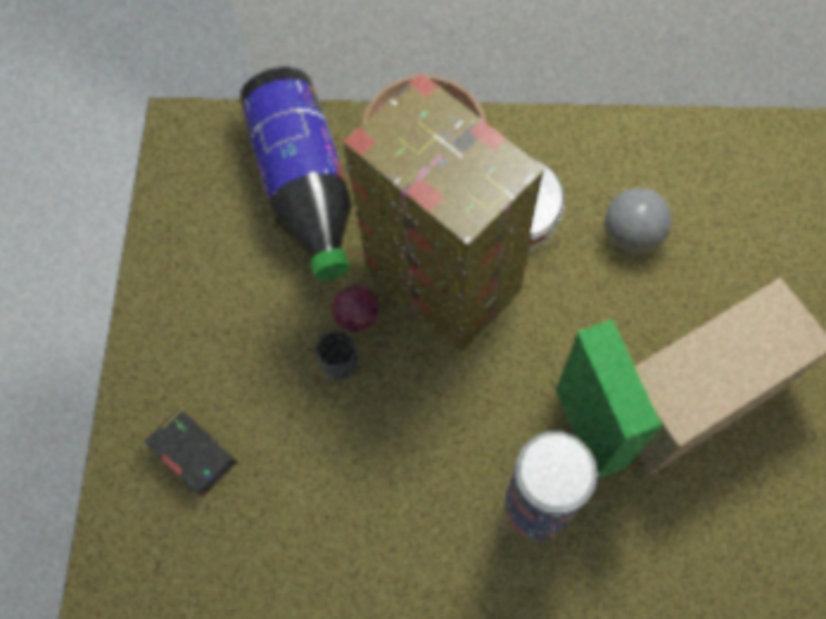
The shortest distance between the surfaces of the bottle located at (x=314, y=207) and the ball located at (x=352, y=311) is 1.2cm.
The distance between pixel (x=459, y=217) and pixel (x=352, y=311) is 19.1cm.
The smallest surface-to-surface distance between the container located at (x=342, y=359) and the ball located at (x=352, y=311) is 0.8cm.
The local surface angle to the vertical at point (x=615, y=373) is 90 degrees.
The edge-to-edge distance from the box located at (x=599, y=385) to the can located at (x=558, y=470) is 2.4cm.
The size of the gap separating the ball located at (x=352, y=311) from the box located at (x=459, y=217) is 1.7cm.
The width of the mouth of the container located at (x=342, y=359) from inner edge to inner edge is 3.0cm.
